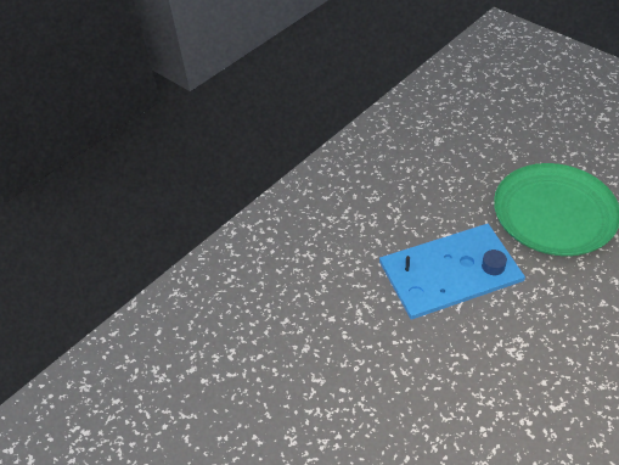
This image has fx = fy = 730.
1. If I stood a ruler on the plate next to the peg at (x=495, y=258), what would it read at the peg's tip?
Approx. 0.7 inches.
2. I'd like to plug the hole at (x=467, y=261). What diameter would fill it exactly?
Approx. 0.9 inches.
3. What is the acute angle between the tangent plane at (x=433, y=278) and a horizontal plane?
Approx. 0 deg.
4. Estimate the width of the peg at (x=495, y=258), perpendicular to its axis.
Approx. 1.3 inches.
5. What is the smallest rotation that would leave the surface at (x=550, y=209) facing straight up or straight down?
Approx. 0 deg.
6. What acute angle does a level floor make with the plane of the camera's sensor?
Approx. 42 deg.
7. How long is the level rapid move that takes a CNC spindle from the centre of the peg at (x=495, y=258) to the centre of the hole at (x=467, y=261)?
Approx. 1.5 inches.
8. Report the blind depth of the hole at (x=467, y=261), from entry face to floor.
Approx. 0.3 inches.
